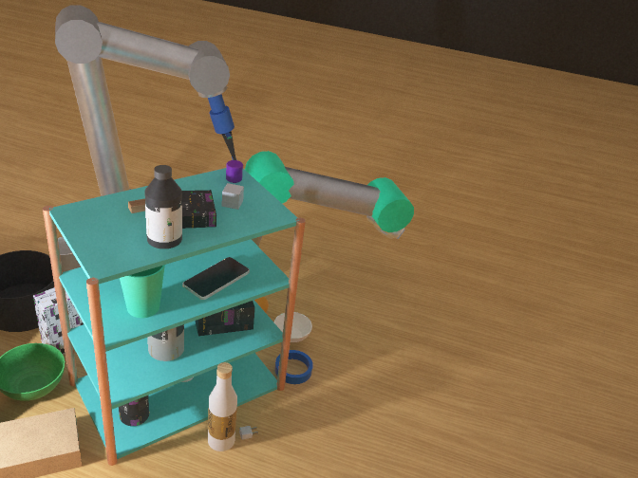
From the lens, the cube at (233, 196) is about 1.28m away.
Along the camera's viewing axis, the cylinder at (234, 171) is 1.36m out.
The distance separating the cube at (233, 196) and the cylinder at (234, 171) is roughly 0.10m.
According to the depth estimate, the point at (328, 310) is 1.83m from the camera.
